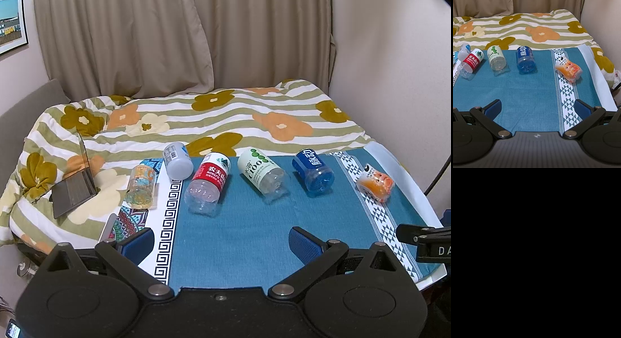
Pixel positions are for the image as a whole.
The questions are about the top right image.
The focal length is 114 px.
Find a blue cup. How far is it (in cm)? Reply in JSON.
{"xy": [526, 59], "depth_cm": 29.7}
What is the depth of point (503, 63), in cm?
33.6
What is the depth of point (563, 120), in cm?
23.0
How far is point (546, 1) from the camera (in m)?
1.113
